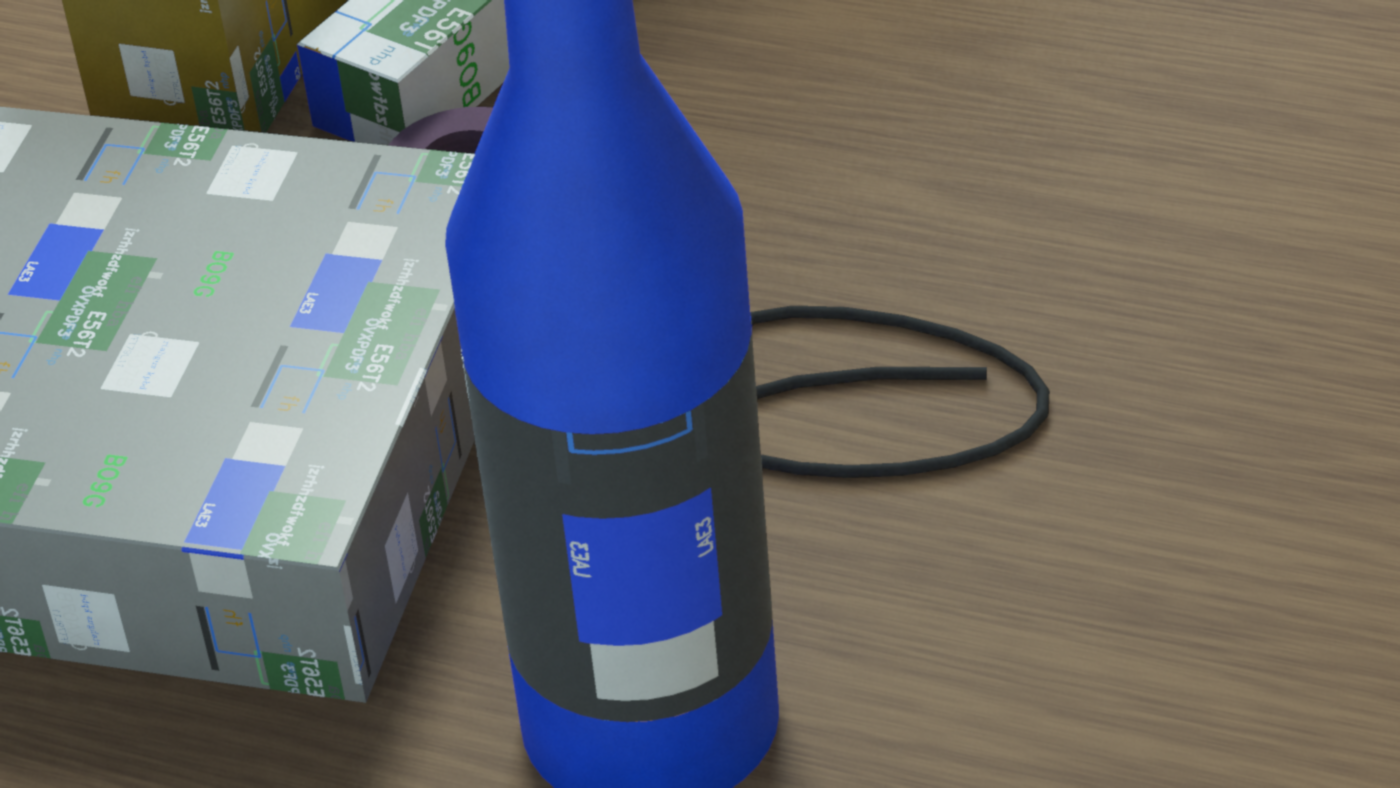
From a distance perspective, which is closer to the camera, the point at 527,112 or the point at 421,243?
the point at 527,112

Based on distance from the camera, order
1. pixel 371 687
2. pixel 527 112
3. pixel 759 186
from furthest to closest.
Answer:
pixel 759 186 > pixel 371 687 > pixel 527 112

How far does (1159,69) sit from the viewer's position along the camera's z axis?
1.15 m

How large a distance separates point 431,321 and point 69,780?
17.6 cm

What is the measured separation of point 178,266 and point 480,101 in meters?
0.18

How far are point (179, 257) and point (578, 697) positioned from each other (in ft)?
0.74

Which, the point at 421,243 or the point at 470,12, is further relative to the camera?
the point at 470,12

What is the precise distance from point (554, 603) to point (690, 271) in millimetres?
117

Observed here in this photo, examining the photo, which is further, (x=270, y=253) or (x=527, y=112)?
(x=270, y=253)

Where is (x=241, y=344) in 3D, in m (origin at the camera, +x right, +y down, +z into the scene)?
(-0.141, -0.015, 0.983)

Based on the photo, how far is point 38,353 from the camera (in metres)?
0.99

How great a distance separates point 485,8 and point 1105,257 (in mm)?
240

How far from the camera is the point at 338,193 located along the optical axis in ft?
3.39

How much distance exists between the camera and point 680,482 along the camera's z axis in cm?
82.7

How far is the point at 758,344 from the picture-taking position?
1.05m

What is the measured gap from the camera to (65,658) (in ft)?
3.18

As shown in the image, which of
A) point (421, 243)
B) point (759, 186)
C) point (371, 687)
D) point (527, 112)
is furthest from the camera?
point (759, 186)

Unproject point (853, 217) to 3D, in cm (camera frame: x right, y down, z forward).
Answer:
(5.3, -6.0, 109.9)

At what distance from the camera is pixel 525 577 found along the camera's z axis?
2.822 feet

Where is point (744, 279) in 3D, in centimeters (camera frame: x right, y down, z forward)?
(1.1, -2.9, 81.6)

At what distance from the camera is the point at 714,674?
0.88m

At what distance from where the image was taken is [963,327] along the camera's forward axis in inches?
41.49

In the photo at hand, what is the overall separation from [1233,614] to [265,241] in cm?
32.5
